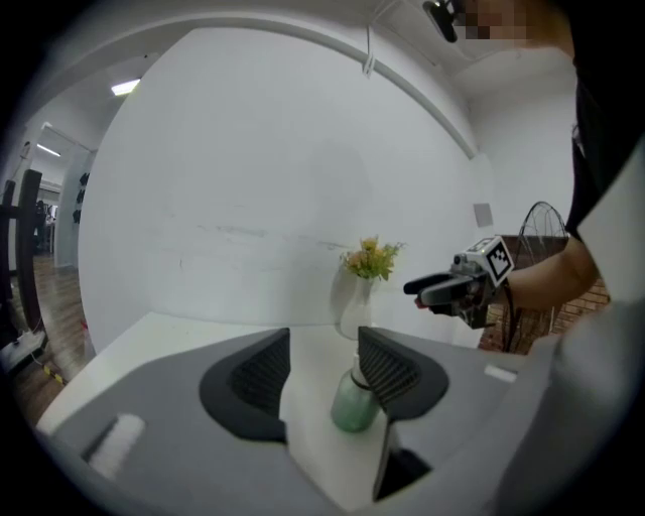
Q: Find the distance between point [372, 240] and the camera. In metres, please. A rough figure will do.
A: Maybe 0.42 metres.
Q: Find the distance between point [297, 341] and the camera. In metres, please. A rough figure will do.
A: Maybe 0.41 metres.
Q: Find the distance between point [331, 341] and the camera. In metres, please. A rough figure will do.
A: Maybe 0.44 metres.
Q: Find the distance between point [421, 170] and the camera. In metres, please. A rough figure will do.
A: Maybe 0.64 metres.
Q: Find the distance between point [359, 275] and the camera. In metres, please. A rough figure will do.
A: Maybe 0.45 metres.
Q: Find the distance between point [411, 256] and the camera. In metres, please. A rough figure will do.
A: Maybe 0.65 metres.
